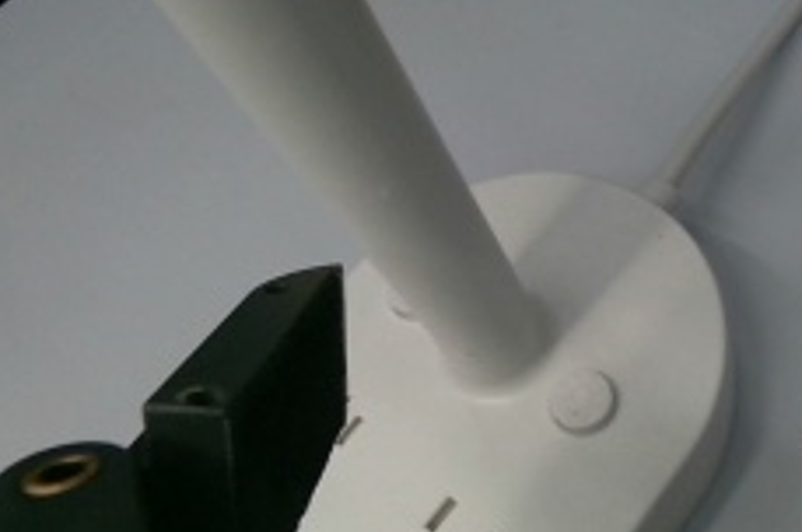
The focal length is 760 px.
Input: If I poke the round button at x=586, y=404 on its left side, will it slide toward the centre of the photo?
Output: No.
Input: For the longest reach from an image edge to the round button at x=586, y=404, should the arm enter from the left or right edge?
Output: Left.
